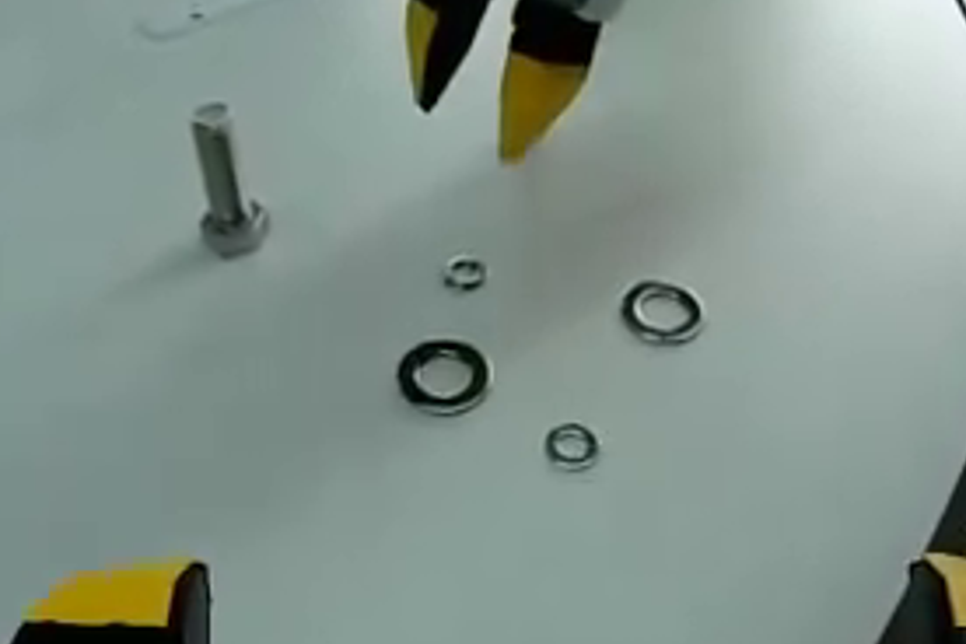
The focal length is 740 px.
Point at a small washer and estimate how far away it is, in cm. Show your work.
Pixel: (421, 355)
Opposite edges: (397, 378), (491, 378)
Span in pixels = 491 - 397 = 94 px
Real span ≈ 3.5 cm
Depth = focal length * real span / span in pixels = 740 * 3.5 / 94 = 27.6 cm
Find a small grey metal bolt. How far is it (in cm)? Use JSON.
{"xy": [236, 225], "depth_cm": 31.2}
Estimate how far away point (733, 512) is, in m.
0.235
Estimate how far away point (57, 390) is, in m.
0.246
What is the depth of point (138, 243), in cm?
31.5
